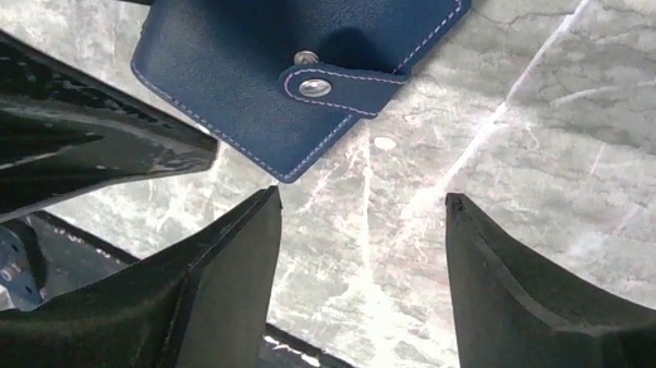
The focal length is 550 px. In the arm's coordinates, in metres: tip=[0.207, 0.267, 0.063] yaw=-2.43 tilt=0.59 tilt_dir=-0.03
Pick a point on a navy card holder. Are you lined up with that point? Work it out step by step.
Navy card holder: at (309, 0)
Spot straight below the gripper: (433, 123)
Offset right in the image ≈ -0.033 m
Offset up in the image ≈ 0.044 m
Image right, in the arm's axes = (cos(yaw), sin(yaw)) = (cos(-2.43), sin(-2.43)) = (-0.757, -0.653)
Image up, in the arm's axes = (-sin(yaw), cos(yaw)) = (0.653, -0.757)
Move = offset right × image right + offset up × image up = -0.033 × (-0.757, -0.653) + 0.044 × (0.653, -0.757) = (0.054, -0.012) m
New position = tip + move = (0.207, 0.267) + (0.054, -0.012) = (0.261, 0.255) m
Length of the move = √(0.054² + (-0.012)²) = 0.055 m
Lined up (within 0.02 m)? 0.055 ≥ 0.02, so no
